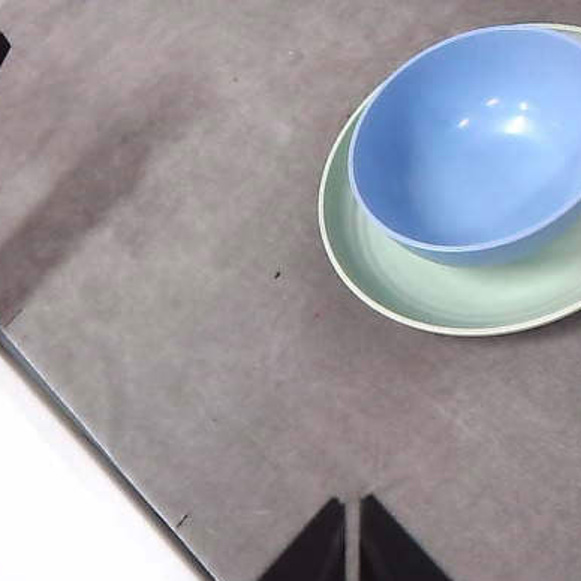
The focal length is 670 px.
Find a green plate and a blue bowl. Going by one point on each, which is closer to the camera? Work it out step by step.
Green plate: pixel (527, 292), depth ≈ 35.7 cm
Blue bowl: pixel (484, 143), depth ≈ 39.4 cm
Comparison: 35.7 < 39.4
Answer: green plate
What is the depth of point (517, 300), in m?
0.356
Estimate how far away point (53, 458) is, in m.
0.430
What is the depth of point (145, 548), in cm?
38.2
